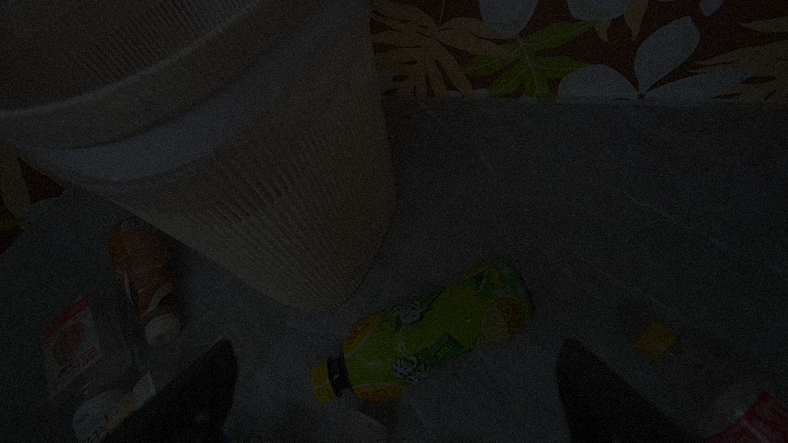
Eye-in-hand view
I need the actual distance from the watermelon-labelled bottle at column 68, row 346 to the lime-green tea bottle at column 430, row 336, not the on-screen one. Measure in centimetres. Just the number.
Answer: 39.4
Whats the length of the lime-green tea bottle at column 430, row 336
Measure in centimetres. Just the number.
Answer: 20.6
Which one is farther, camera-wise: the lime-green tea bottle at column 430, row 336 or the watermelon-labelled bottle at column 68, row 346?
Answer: watermelon-labelled bottle
